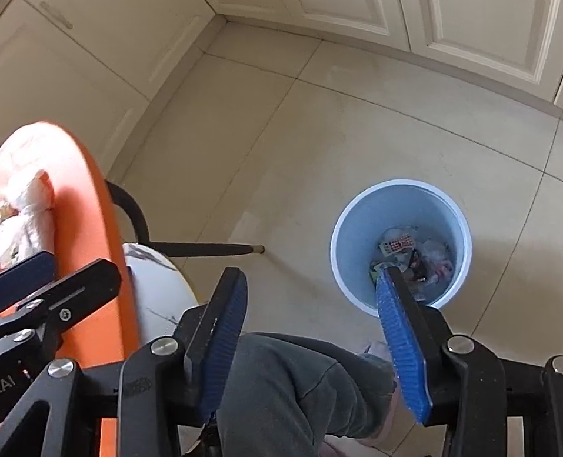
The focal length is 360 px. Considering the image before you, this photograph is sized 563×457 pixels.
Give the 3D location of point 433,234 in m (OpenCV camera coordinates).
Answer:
(0.338, 0.019, 0.764)

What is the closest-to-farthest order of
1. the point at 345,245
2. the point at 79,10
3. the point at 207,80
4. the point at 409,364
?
the point at 409,364
the point at 345,245
the point at 79,10
the point at 207,80

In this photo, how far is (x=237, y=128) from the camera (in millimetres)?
1127

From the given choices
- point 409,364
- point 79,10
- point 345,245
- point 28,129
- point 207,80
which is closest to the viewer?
point 409,364

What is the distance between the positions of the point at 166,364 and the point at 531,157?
0.950 m

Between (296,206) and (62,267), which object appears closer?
(62,267)

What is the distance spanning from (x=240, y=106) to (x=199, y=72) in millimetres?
289

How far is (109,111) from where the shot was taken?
3.664 feet

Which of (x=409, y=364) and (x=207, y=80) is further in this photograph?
(x=207, y=80)

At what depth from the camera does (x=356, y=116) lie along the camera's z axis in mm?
965

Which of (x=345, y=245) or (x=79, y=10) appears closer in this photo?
(x=345, y=245)

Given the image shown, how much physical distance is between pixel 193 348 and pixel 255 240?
93.6 centimetres

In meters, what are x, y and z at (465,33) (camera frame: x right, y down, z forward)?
(0.414, -0.432, 0.656)

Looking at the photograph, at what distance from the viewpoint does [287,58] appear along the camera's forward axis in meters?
1.111

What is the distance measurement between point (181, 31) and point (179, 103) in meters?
0.275

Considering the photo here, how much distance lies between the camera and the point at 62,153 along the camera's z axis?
30.9 cm

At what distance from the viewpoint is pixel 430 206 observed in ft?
2.153

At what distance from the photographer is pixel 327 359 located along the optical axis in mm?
526

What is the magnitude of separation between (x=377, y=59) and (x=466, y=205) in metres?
0.512

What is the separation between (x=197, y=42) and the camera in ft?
4.107

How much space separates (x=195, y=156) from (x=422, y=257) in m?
0.792

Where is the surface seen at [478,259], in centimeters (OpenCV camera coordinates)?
(45.8, 8.3, 76.0)

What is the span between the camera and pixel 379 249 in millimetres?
818
